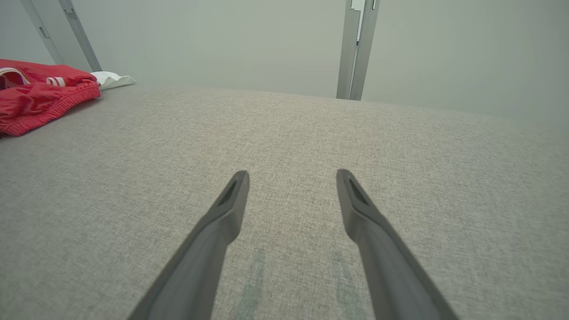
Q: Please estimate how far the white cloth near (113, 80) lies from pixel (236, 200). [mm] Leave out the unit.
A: 476
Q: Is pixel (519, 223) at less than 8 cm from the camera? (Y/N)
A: N
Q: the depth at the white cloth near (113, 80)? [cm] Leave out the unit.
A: 41.0
